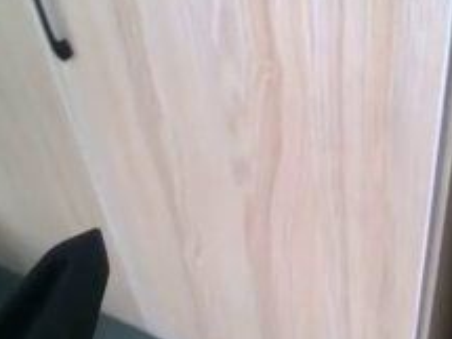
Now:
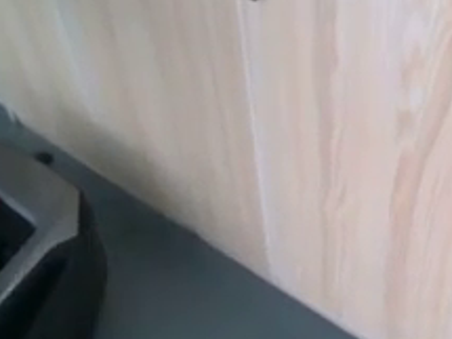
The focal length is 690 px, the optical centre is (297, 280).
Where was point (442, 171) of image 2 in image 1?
[289, 212]
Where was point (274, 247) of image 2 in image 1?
[145, 301]
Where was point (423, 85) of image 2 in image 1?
[251, 130]
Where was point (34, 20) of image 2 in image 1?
out of view
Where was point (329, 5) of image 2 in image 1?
[141, 59]
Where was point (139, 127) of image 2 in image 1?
out of view
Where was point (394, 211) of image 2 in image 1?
[252, 255]
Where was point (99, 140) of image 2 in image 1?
out of view
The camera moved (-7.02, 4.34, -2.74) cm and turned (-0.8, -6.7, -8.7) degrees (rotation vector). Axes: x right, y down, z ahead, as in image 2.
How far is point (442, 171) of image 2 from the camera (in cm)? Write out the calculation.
Same point in image 1: (289, 212)
Lens distortion: small
Without the rotation = (289, 212) rotated by (0.8, 6.7, 8.7) degrees = (381, 208)
Parallax in x = 381 - 442 = -61 px
Pixels from centre = 381 - 297 = 84 px
Depth = (focal length * move right - pixels from centre * move ahead) / parallax = (690 * (-7.02) - 84 * (-2.74)) / (-61) = (-4843.8 - (-230.16)) / (-61) = -4613.64 / (-61) = 75.6 cm
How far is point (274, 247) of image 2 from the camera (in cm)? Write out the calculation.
Same point in image 1: (145, 301)
Lens distortion: small
Without the rotation = (145, 301) rotated by (0.8, 6.7, 8.7) degrees = (227, 274)
Parallax in x = 227 - 274 = -47 px
Pixels from centre = 227 - 297 = -70 px
Depth = (focal length * move right - pixels from centre * move ahead) / parallax = (690 * (-7.02) - (-70) * (-2.74)) / (-47) = (-4843.8 - 191.8) / (-47) = -5035.6 / (-47) = 107.1 cm
